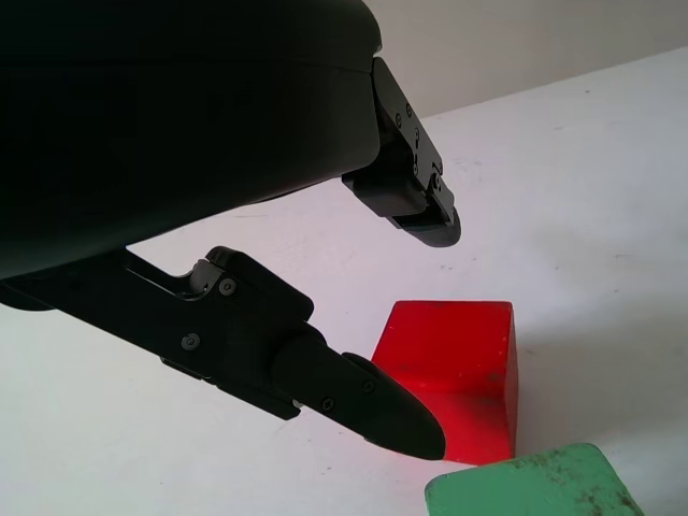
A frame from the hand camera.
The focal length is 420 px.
From this vantage point, how far off is pixel [535, 499] (m)?
0.105
I want to know how far pixel [598, 474] is from pixel [512, 498]. (Unit: m)
0.022
Please report the distance between the lens and pixel [512, 498]. (Unit: m)
0.106
Checking: how far is pixel [528, 493] from my camera right now (m)?
0.106
From where this photo was taken, how far away is pixel [598, 474] (m)?
0.106
how far apart pixel [535, 499] and pixel [528, 493]
(Unit: m)
0.002
